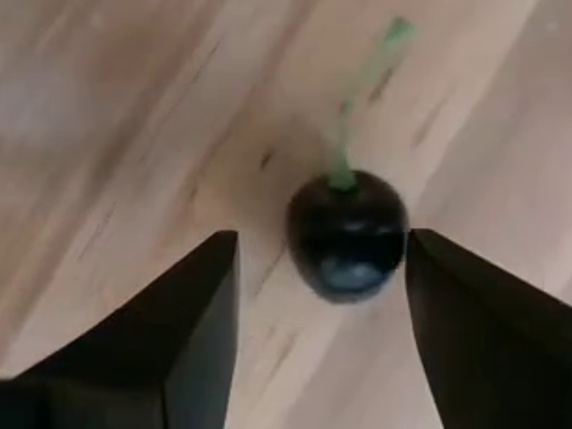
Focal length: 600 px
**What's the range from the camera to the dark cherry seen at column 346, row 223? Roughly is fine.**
11 cm

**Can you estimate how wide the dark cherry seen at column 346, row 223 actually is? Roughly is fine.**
2 cm

